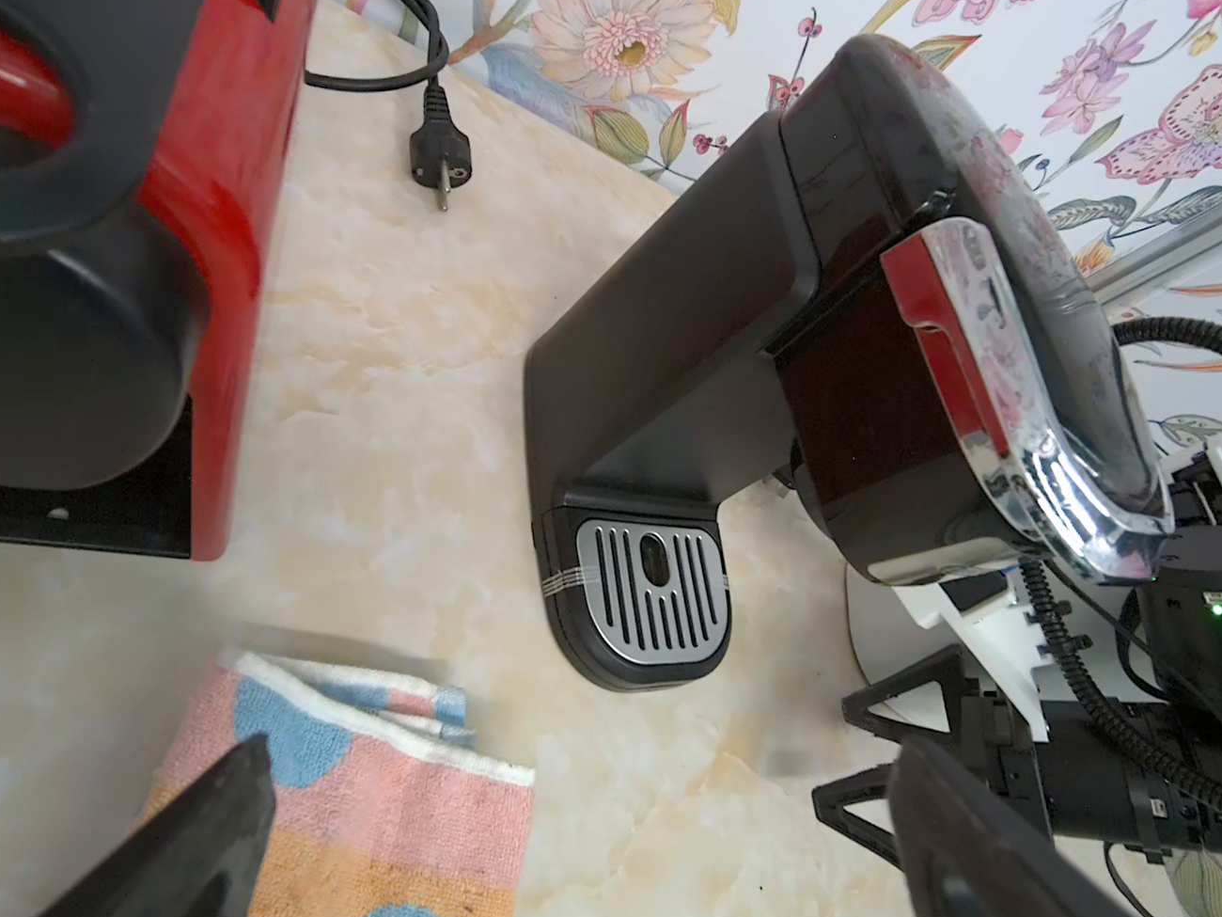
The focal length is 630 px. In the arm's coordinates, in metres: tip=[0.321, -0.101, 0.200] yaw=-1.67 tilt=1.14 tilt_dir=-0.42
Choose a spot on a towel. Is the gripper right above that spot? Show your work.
Towel: at (403, 816)
Going straight down, the gripper lands at: (325, 822)
Gap right in the picture ≈ 0.027 m
Gap up in the picture ≈ 0.003 m
Picture right, in the arm's axes = (cos(yaw), sin(yaw)) = (cos(-1.67), sin(-1.67)) = (-0.099, -0.995)
Picture up, in the arm's axes = (-sin(yaw), cos(yaw)) = (0.995, -0.099)
Move = gap right × picture right + gap up × picture up = 0.027 × (-0.099, -0.995) + 0.003 × (0.995, -0.099) = (0.000, -0.027) m
Goal = tip + move = (0.321, -0.101) + (0.000, -0.027) = (0.321, -0.128) m
Length of the move = √(0.000² + (-0.027)²) = 0.027 m
Lined up (within 0.02 m)? 0.027 ≥ 0.02, so no
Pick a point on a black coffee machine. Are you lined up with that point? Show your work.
Black coffee machine: at (849, 326)
Going straight down, the gripper lands at: (325, 822)
Gap right in the picture ≈ 0.106 m
Gap up in the picture ≈ 0.132 m
Picture right, in the arm's axes = (cos(yaw), sin(yaw)) = (cos(-1.67), sin(-1.67)) = (-0.099, -0.995)
Picture up, in the arm's axes = (-sin(yaw), cos(yaw)) = (0.995, -0.099)
Move = gap right × picture right + gap up × picture up = 0.106 × (-0.099, -0.995) + 0.132 × (0.995, -0.099) = (0.121, -0.119) m
Goal = tip + move = (0.321, -0.101) + (0.121, -0.119) = (0.442, -0.220) m
Length of the move = √(0.121² + (-0.119)²) = 0.170 m
Lined up (within 0.02 m)? 0.170 ≥ 0.02, so no
